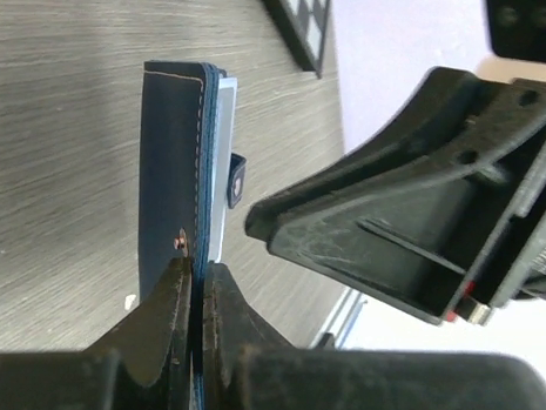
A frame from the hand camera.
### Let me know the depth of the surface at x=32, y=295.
22.9 cm

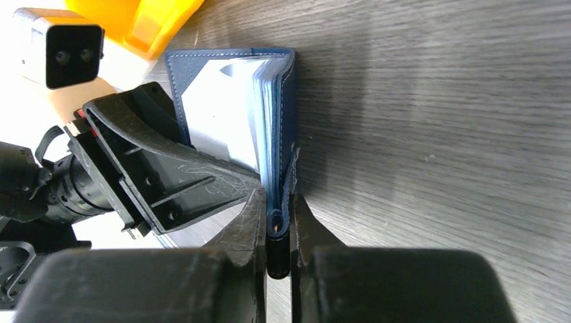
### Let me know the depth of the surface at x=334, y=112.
16.0 cm

